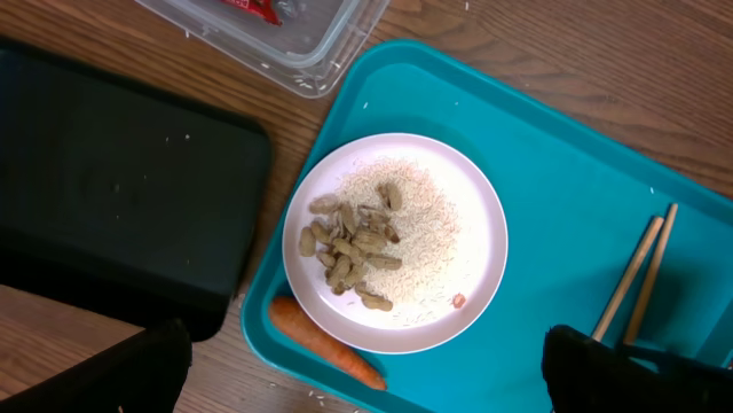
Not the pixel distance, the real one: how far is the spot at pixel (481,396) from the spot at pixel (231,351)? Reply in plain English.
The spot at pixel (481,396) and the spot at pixel (231,351) are 23.6 centimetres apart.
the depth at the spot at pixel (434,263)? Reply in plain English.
The photo places the spot at pixel (434,263) at a depth of 32.2 centimetres.
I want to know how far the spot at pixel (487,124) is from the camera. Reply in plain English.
The photo places the spot at pixel (487,124) at a depth of 31.5 centimetres.
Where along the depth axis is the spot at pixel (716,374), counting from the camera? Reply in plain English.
The spot at pixel (716,374) is at a depth of 25.3 centimetres.
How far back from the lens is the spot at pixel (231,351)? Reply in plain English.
The spot at pixel (231,351) is at a depth of 34.2 centimetres.
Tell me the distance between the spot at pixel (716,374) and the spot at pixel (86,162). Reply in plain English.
The distance separating the spot at pixel (716,374) and the spot at pixel (86,162) is roughly 50.9 centimetres.
